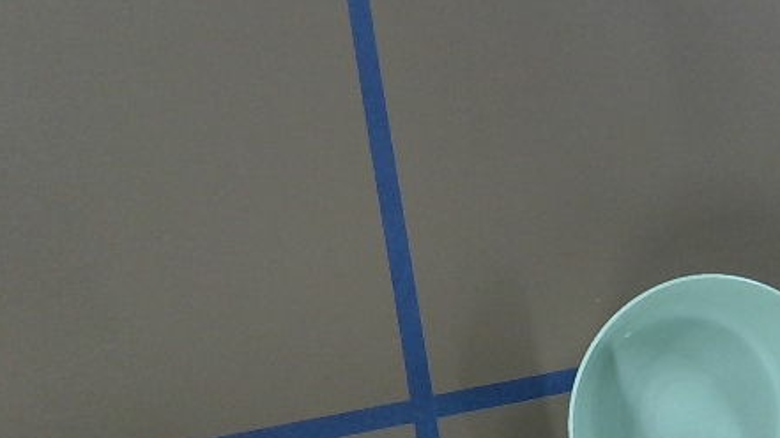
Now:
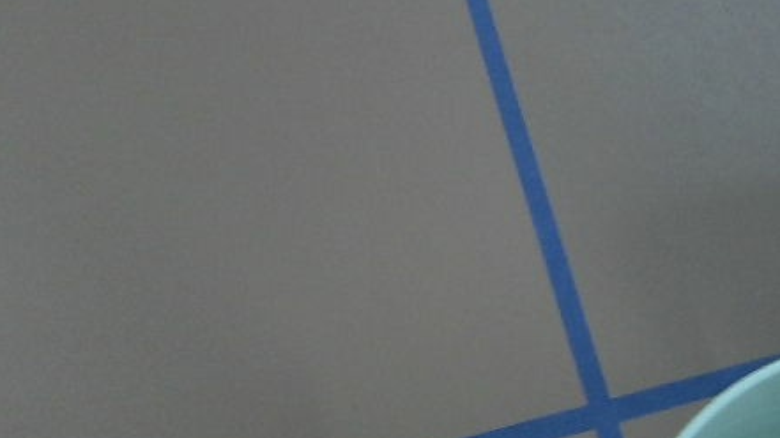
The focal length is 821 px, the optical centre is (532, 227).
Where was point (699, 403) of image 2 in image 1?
[515, 405]
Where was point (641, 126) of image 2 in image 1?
[500, 129]
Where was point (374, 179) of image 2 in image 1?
[227, 176]
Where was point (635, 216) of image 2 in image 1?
[482, 221]
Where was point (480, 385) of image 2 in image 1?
[310, 377]
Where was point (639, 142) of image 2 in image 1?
[496, 146]
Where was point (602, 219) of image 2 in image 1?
[447, 224]
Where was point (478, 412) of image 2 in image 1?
[305, 401]
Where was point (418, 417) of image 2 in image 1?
[249, 402]
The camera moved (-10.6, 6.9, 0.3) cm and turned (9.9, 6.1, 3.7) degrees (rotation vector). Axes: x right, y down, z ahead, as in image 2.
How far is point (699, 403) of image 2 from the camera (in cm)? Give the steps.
Same point in image 1: (515, 405)
Lens distortion: small
With the camera's turn undone = (515, 405) rotated by (-9.9, -6.1, -3.7) degrees = (441, 567)
Shift in x = 441 − 699 = -258 px
Pixels from centre = 441 − 532 = -91 px
Depth = (focal length × move right − pixels from centre × move ahead) ÷ shift = (821 × (-10.6) − (-91) × 0.3) ÷ (-258) = (-8702.6 − (-27.3)) ÷ (-258) = -8675.3 ÷ (-258) = 33.6 cm
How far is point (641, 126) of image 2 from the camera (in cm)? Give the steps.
Same point in image 1: (500, 129)
Lens distortion: small
With the camera's turn undone = (500, 129) rotated by (-9.9, -6.1, -3.7) degrees = (410, 276)
Shift in x = 410 − 641 = -231 px
Pixels from centre = 410 − 532 = -122 px
Depth = (focal length × move right − pixels from centre × move ahead) ÷ shift = (821 × (-10.6) − (-122) × 0.3) ÷ (-231) = (-8702.6 − (-36.6)) ÷ (-231) = -8666 ÷ (-231) = 37.5 cm
